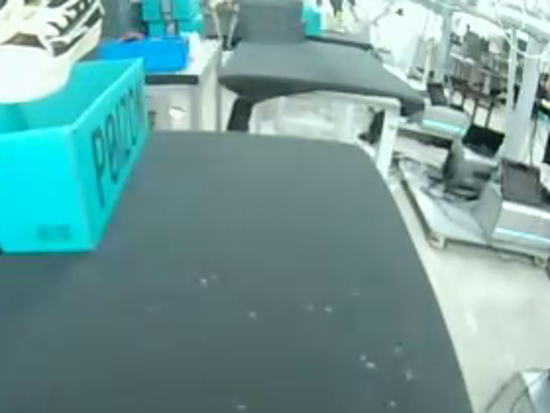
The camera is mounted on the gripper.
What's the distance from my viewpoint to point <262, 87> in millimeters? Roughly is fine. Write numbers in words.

one thousand three hundred forty-five millimetres

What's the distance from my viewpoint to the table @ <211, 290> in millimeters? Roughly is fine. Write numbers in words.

four hundred seventeen millimetres

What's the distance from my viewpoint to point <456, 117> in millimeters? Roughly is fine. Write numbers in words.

three thousand twenty-six millimetres

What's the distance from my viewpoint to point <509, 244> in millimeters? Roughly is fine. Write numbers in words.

one thousand eight hundred sixty-seven millimetres

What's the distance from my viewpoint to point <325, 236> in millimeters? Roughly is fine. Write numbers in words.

five hundred twenty-five millimetres

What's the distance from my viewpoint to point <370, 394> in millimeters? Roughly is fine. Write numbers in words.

three hundred twenty-six millimetres

